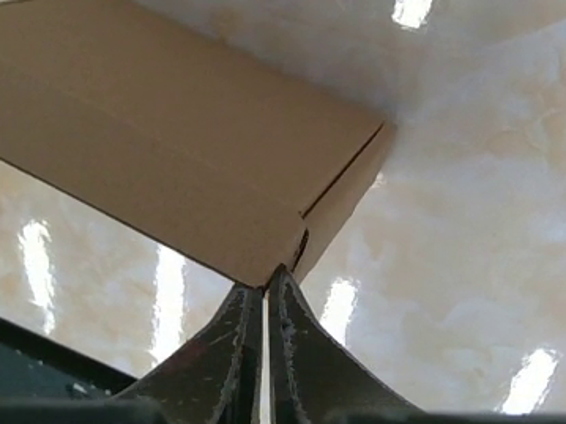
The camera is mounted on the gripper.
**How much distance separates the camera from the point at 152,256?
(1) 30 cm (2) 63 cm**
1

**Please tell me the depth of the point at 347,311 as seen from the camera.
(1) 27 cm (2) 54 cm (3) 14 cm**
1

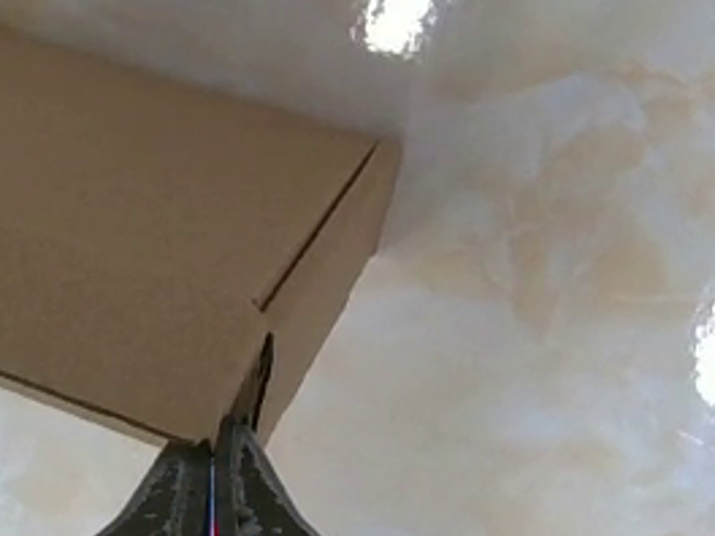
**How much distance separates the camera from the point at 353,326?
(1) 11 cm (2) 23 cm**
2

**Please tell me the depth of the point at 6,282 as seen from the camera.
(1) 30 cm (2) 14 cm**
2

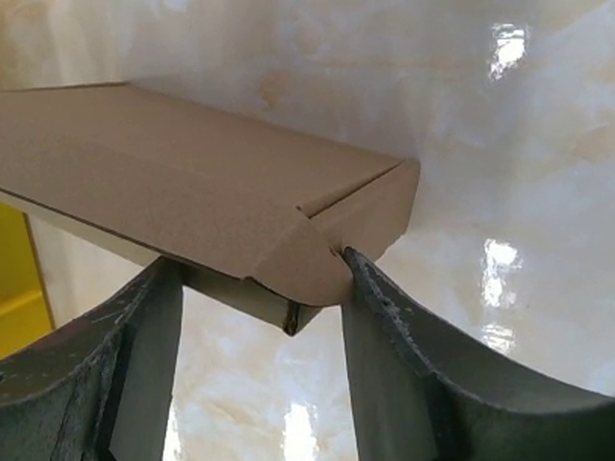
**How much distance separates the camera from the point at 33,32?
(1) 14 cm (2) 26 cm (3) 4 cm (4) 8 cm**
2

**Please tell me the depth of the point at 162,105 as seen from the camera.
(1) 14 cm (2) 21 cm**
2

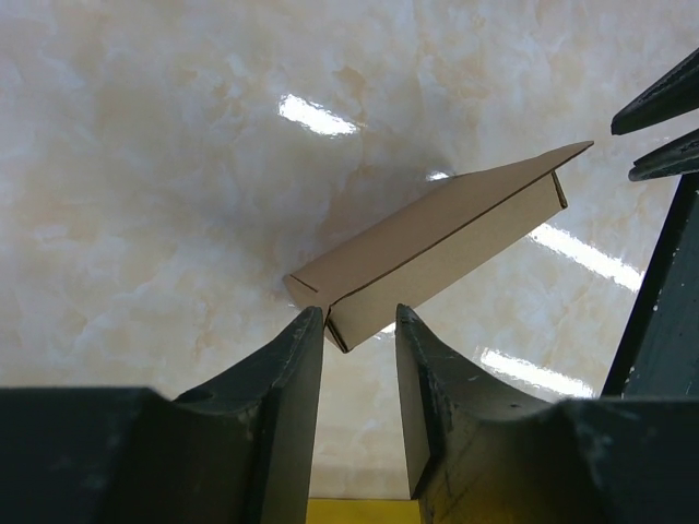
**How much distance separates the camera from the point at 50,353?
(1) 12 cm (2) 6 cm (3) 22 cm**
3

**Please tell me the depth of the point at 514,115 as seen from the camera.
(1) 4 cm (2) 29 cm (3) 15 cm (4) 8 cm**
2

